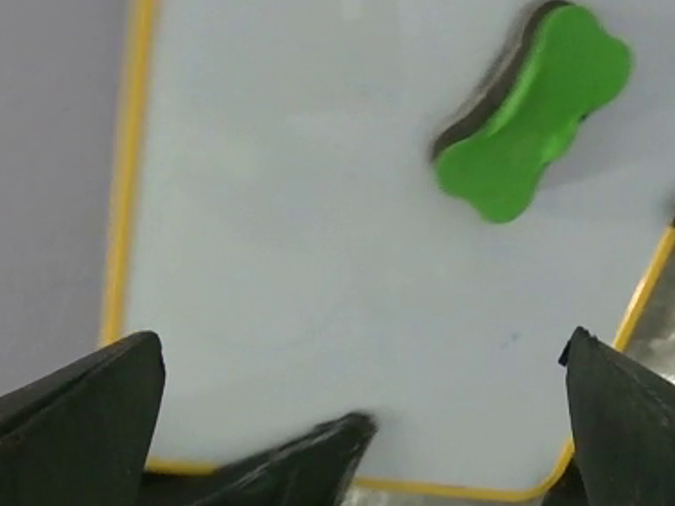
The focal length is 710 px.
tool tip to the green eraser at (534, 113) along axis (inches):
4.2
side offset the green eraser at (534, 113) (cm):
right 5.4
